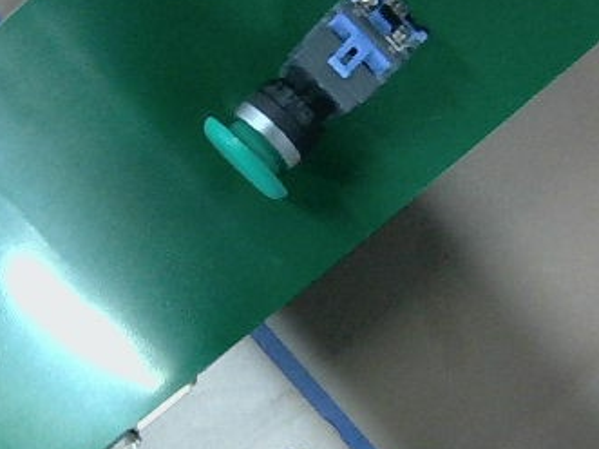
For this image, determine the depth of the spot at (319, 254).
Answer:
33.2cm
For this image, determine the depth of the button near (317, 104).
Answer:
31.4cm
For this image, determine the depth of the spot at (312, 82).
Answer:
31.3cm
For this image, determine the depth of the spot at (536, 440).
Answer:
44.4cm
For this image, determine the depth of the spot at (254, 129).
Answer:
30.2cm
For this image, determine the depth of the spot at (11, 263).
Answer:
31.9cm
